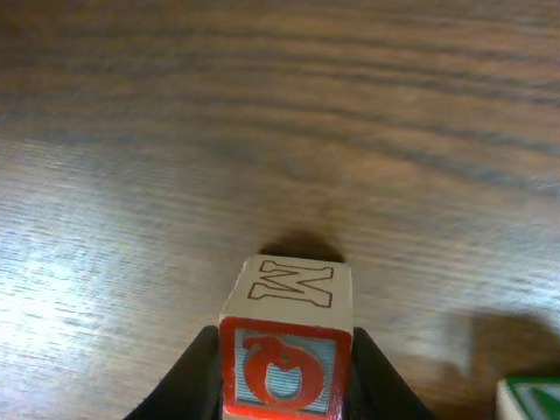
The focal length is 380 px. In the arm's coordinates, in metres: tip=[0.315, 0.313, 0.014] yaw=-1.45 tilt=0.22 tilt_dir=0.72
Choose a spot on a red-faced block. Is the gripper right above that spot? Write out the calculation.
Red-faced block: pixel (287, 315)
Spot straight below the gripper: (281, 347)
Error right in the picture ~ 0.003 m
Error up in the picture ~ 0.014 m
Picture right, in the arm's axes = (cos(yaw), sin(yaw)) = (cos(-1.45), sin(-1.45)) = (0.121, -0.993)
Picture up, in the arm's axes = (-sin(yaw), cos(yaw)) = (0.993, 0.121)
Move = error right * picture right + error up * picture up = 0.003 * (0.121, -0.993) + 0.014 * (0.993, 0.121) = (0.014, -0.001) m
Goal = tip + move = (0.315, 0.313) + (0.014, -0.001) = (0.329, 0.312) m
Length of the move = sqrt(0.014**2 + (-0.001)**2) = 0.014 m
Lined up (within 0.02 m)? 0.014 < 0.02, so yes
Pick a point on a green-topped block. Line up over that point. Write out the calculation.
Green-topped block: pixel (536, 398)
Spot straight below the gripper: (281, 347)
Error right in the picture ~ 0.069 m
Error up in the picture ~ -0.019 m
Picture right, in the arm's axes = (cos(yaw), sin(yaw)) = (cos(-1.45), sin(-1.45)) = (0.121, -0.993)
Picture up, in the arm's axes = (-sin(yaw), cos(yaw)) = (0.993, 0.121)
Move = error right * picture right + error up * picture up = 0.069 * (0.121, -0.993) + (-0.019) * (0.993, 0.121) = (-0.011, -0.071) m
Goal = tip + move = (0.315, 0.313) + (-0.011, -0.071) = (0.304, 0.242) m
Length of the move = sqrt((-0.011)**2 + (-0.071)**2) = 0.072 m
Lined up to begin with (within 0.02 m)? 0.072 >= 0.02, so no
